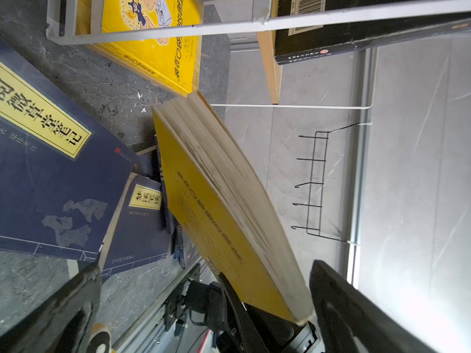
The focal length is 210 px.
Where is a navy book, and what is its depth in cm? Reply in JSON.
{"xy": [17, 168], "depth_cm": 17.5}
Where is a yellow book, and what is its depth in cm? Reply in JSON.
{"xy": [130, 2], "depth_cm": 23.2}
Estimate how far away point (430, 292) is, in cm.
65.3
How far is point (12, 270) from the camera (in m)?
0.196
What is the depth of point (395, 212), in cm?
68.7
